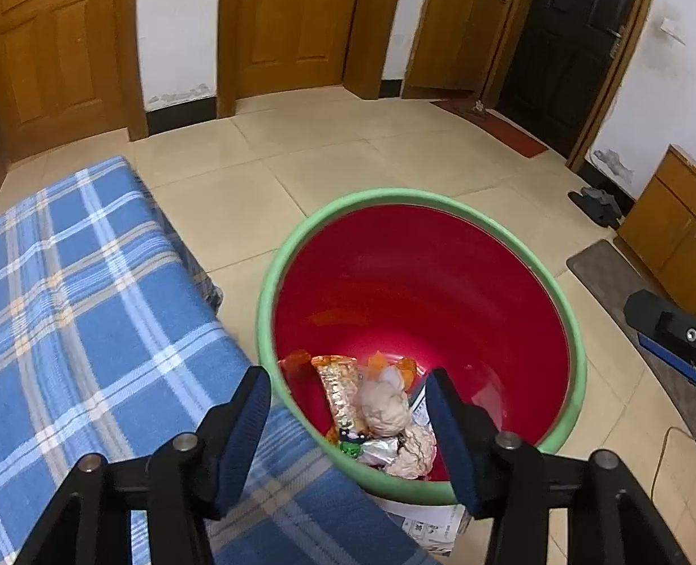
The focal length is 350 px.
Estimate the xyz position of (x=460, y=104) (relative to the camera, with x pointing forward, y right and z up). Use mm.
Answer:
(2139, 792, 1264)

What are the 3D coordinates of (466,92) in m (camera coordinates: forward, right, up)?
(2.202, 0.874, 1.417)

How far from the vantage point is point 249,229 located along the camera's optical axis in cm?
103.5

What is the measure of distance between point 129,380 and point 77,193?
0.202 metres

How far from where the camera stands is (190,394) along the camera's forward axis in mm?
148

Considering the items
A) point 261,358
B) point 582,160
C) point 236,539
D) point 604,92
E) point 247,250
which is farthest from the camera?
point 582,160

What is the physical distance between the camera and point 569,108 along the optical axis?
5.823 ft

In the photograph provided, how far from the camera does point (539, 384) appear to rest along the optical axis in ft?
0.825

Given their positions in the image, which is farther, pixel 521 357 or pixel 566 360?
pixel 521 357

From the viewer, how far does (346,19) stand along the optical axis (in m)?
1.651

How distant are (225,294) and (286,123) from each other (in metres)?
1.039

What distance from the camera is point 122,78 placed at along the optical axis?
1073mm

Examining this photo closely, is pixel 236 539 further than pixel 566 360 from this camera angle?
No

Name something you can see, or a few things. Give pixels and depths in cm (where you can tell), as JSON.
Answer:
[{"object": "blue plaid cloth", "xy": [46, 318]}, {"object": "orange snack wrapper", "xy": [337, 386], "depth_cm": 37.4}, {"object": "low cabinet", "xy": [684, 234]}]

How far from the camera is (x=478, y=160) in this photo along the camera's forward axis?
5.203ft

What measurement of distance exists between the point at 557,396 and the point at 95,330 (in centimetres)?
30.7

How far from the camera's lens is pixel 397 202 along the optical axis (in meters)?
0.293

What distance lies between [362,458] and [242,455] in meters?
0.300
